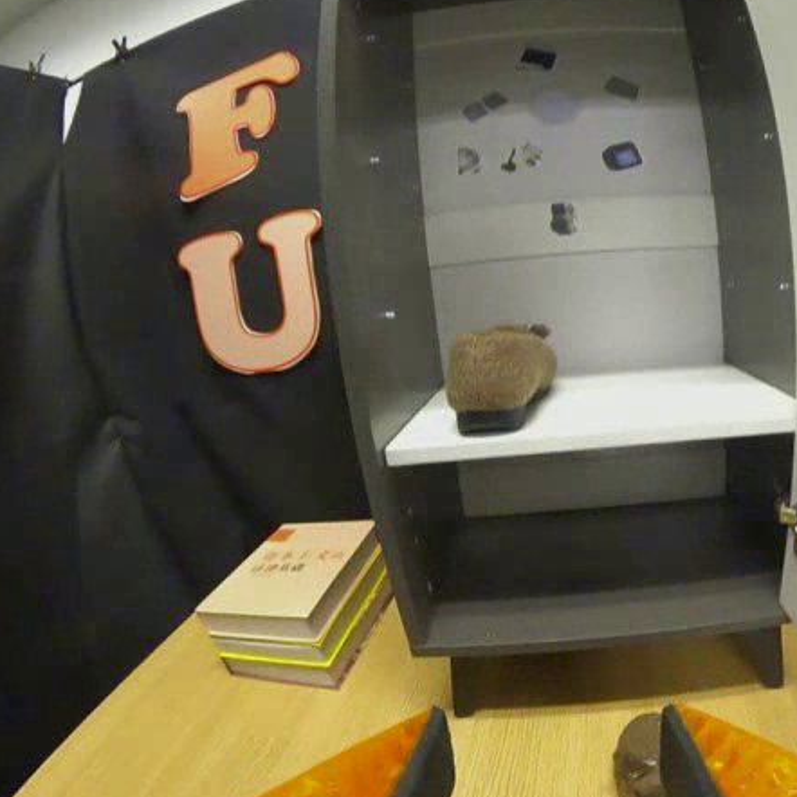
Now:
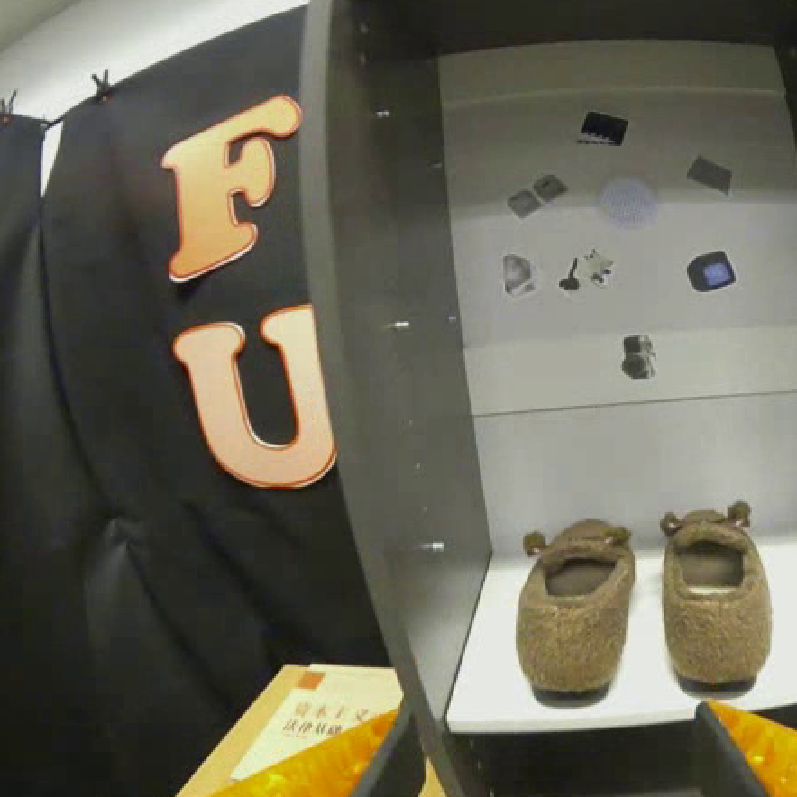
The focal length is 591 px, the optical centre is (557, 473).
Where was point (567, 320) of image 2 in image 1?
[506, 193]
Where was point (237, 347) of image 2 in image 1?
[235, 251]
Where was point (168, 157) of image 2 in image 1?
[181, 104]
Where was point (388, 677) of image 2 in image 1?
[362, 526]
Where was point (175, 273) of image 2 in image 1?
[184, 194]
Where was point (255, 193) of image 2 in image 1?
[257, 128]
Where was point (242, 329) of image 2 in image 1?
[240, 235]
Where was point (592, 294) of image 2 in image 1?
[526, 174]
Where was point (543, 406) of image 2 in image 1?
[487, 258]
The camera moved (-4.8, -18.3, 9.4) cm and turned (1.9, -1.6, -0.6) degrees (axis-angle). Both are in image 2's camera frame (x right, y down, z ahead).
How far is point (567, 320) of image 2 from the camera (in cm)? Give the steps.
Same point in image 1: (506, 193)
Lens distortion: too large to triangulate
Estimated depth ≈ 53.0 cm
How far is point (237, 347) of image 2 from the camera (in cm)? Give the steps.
Same point in image 1: (235, 251)
Lens distortion: too large to triangulate
Estimated depth ≈ 70.9 cm
